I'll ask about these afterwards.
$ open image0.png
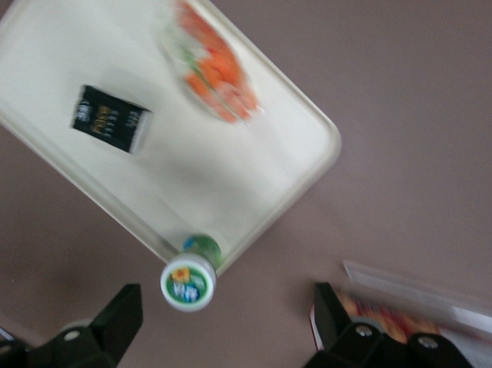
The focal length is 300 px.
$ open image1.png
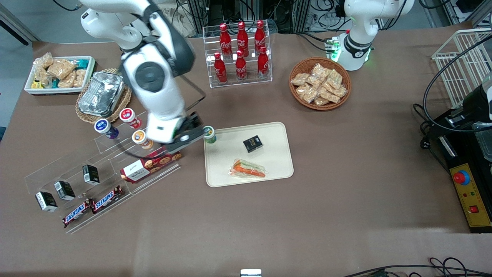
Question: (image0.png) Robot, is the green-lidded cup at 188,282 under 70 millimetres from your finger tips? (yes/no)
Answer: No.

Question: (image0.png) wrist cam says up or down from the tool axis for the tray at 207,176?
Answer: Up.

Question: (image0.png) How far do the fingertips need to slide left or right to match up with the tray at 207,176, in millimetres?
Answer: Left: 42 millimetres.

